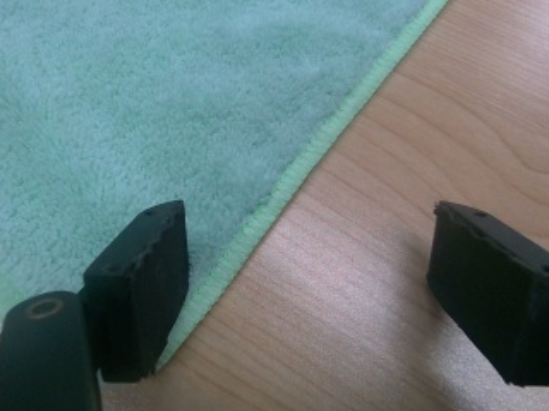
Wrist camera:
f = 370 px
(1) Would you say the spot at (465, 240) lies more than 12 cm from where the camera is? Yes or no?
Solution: No
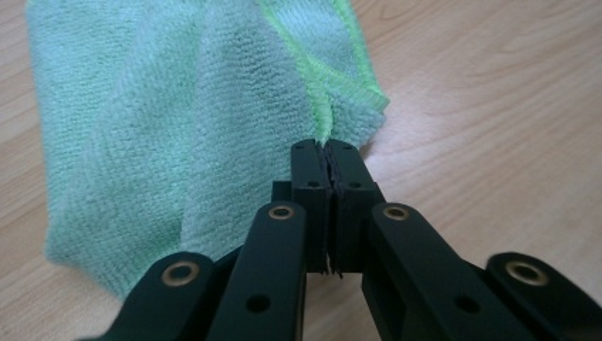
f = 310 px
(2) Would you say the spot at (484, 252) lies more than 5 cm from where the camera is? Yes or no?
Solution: Yes
